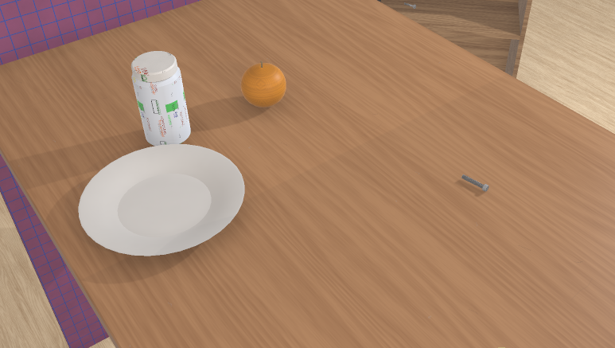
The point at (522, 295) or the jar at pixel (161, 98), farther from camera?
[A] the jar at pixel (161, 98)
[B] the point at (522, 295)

A

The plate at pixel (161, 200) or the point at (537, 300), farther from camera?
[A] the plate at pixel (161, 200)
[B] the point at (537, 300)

A

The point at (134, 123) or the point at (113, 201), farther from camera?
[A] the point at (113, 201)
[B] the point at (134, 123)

B

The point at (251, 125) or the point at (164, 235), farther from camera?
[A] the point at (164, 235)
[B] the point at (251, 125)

B

